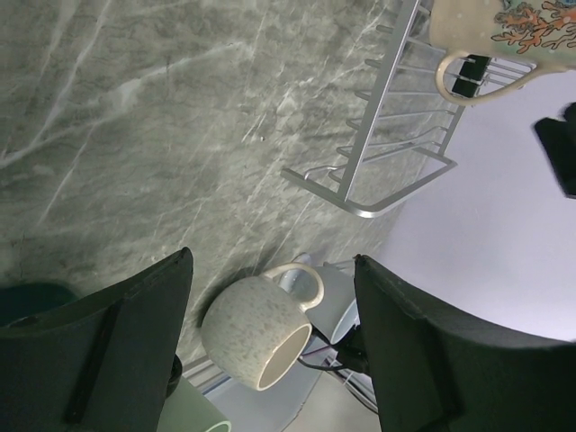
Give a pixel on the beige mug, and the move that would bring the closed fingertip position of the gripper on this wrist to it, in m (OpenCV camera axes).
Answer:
(255, 329), offset (-0.022, 0.080, 0.157)

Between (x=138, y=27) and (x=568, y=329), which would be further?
(x=568, y=329)

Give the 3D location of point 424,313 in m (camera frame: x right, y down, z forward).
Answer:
(0.033, 0.023, 0.084)

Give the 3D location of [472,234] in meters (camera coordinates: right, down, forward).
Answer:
(0.418, 0.036, 0.791)

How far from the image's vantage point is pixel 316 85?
1.006 feet

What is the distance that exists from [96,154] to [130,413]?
139 mm

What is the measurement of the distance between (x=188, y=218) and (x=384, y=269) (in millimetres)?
179

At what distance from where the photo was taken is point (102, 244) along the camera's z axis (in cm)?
21.6

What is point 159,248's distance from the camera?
25.7cm

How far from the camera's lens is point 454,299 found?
819 mm

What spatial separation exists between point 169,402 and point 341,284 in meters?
0.253

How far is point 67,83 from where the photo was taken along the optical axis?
0.158 m

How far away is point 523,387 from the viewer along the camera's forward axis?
4.8cm

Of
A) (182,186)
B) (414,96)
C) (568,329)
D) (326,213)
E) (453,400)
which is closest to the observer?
(453,400)

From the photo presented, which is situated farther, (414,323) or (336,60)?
(336,60)

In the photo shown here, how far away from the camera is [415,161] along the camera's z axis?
68.7 centimetres

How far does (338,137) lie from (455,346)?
34.5 cm

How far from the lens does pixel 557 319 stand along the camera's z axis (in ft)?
2.347
